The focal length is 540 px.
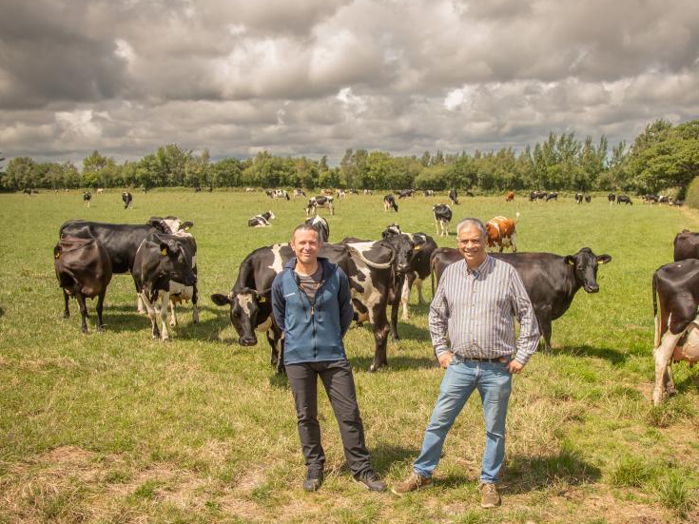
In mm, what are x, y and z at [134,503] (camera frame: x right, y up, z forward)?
(-1971, -2249, 5243)

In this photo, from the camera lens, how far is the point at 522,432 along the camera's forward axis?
619 cm

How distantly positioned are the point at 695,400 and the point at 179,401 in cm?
710

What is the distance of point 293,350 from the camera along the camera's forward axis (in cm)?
527

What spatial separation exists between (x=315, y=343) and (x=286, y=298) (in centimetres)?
52

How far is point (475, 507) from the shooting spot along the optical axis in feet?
15.9

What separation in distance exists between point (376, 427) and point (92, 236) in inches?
377

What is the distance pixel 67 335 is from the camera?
11.1 meters

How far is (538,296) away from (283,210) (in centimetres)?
3789

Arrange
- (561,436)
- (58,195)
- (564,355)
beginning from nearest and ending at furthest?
(561,436) < (564,355) < (58,195)

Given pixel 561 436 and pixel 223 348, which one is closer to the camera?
pixel 561 436

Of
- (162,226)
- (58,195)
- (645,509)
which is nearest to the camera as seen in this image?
(645,509)

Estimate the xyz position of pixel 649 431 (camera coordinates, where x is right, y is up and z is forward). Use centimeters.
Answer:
(371, -211, 623)

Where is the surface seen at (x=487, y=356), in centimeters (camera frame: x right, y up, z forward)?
(121, -82, 455)

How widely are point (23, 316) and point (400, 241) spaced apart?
8484 mm

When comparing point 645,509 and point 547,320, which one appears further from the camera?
point 547,320

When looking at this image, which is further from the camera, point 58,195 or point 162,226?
point 58,195

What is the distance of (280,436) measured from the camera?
6.50 metres

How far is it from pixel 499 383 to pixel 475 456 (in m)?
1.58

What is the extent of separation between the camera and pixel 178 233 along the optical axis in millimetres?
13823

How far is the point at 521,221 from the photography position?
36.3m

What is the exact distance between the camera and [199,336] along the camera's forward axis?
1120 cm

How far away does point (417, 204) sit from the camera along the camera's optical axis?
177 feet
